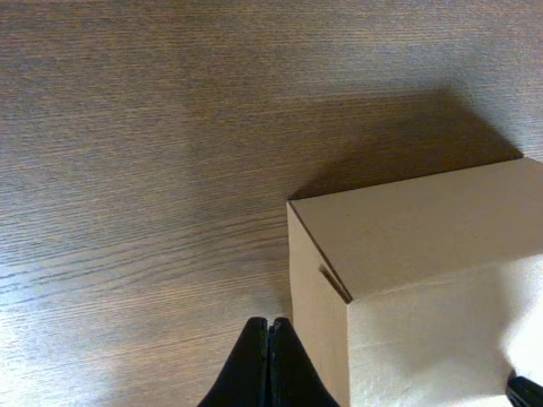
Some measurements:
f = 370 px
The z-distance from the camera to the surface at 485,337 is 18.3 centimeters.
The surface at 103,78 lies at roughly 19.0 centimeters from the camera.
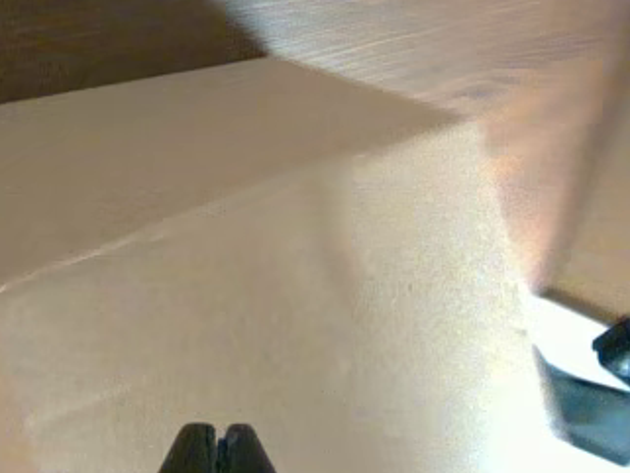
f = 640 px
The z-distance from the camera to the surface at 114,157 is 17.4 centimeters.
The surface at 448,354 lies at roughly 23.0 centimeters from the camera.
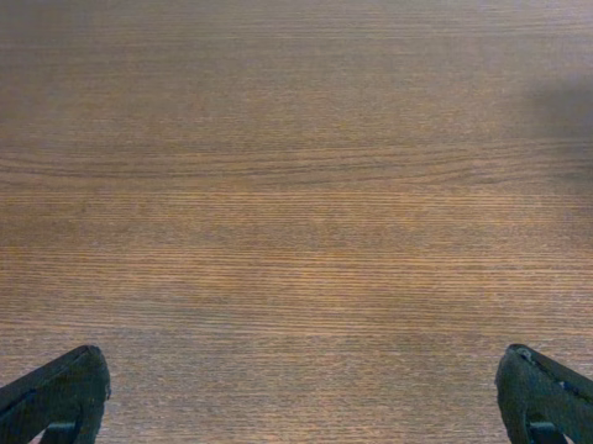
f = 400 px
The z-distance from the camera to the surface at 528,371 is 8.2 centimeters.
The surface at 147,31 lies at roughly 38.7 centimeters from the camera.
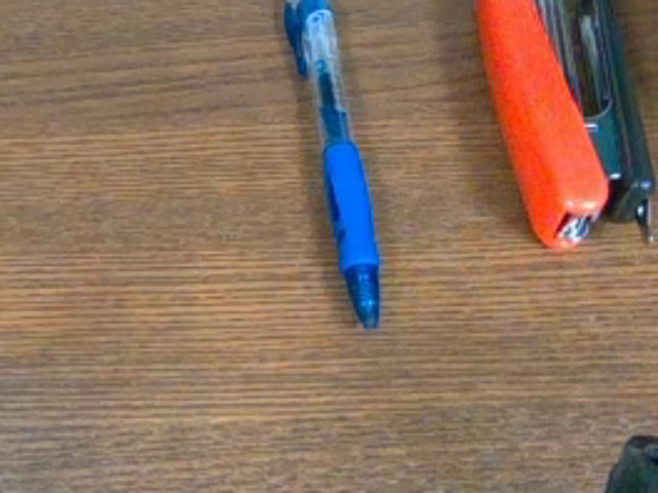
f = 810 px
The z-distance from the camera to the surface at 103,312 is 22.1 centimeters.
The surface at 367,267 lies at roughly 22.2 centimeters from the camera.
